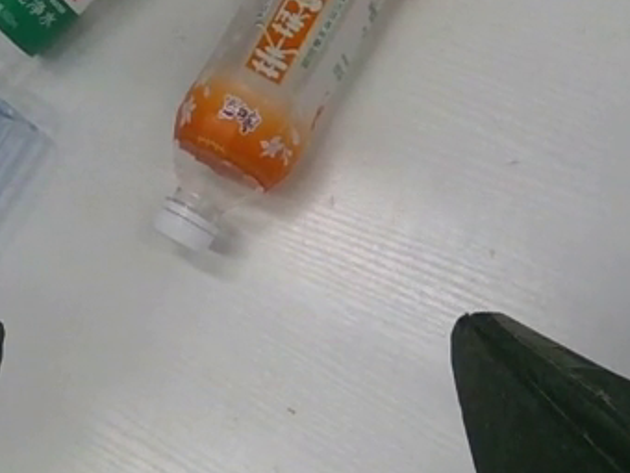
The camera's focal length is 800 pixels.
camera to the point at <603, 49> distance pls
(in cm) Close to 41.1 centimeters.
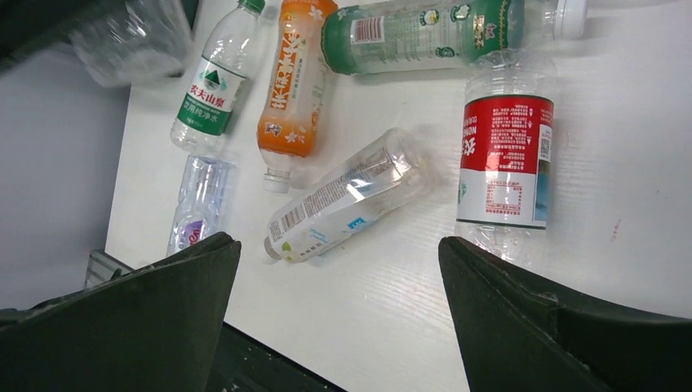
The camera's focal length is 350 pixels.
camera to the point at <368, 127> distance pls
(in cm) Close to 37.8 centimeters.
